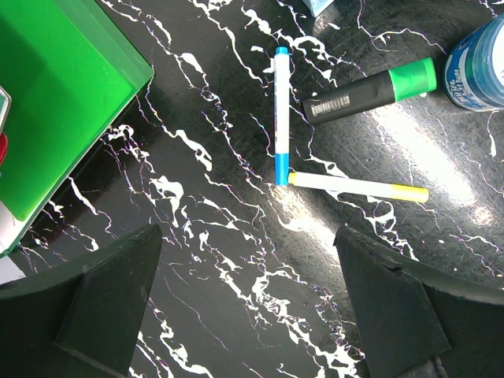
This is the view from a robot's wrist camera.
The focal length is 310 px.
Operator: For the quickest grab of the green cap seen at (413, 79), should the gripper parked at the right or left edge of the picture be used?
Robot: right
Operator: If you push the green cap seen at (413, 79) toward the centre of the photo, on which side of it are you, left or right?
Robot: right
